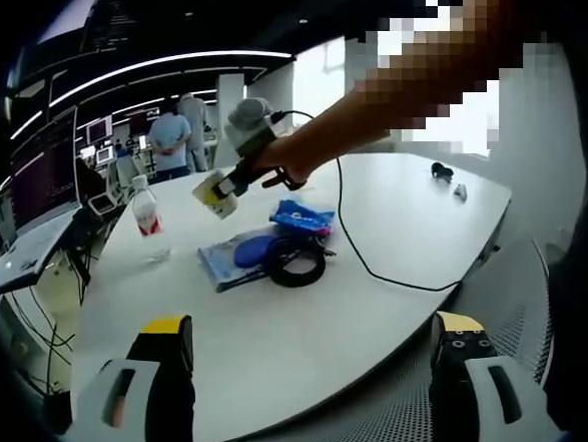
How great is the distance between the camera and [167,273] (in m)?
0.348

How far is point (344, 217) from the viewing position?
542 mm

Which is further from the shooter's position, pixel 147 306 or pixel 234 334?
pixel 147 306

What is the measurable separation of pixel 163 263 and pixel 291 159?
0.333 m

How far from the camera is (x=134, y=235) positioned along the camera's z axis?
1.589ft

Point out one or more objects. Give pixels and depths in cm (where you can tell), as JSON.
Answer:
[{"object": "black ring", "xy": [296, 264]}, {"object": "blue packet", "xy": [302, 217], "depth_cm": 46.1}, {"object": "white table", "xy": [264, 333], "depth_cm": 24.5}, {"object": "black cable", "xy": [359, 256]}]

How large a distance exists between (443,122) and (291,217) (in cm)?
253.1

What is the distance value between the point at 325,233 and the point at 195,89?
6.710 m

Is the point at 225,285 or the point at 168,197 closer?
the point at 225,285

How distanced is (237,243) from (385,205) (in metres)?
0.452

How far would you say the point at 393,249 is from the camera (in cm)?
40.6

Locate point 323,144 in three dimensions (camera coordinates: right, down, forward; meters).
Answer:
(0.035, -0.094, 0.249)

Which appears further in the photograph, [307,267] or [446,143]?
[446,143]

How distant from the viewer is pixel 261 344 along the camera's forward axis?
0.753 feet

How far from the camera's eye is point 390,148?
8.638 feet

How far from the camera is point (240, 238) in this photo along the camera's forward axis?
438mm

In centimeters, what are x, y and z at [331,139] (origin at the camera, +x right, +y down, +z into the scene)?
(4.4, -9.9, 24.3)

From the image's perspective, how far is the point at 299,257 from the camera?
1.295ft
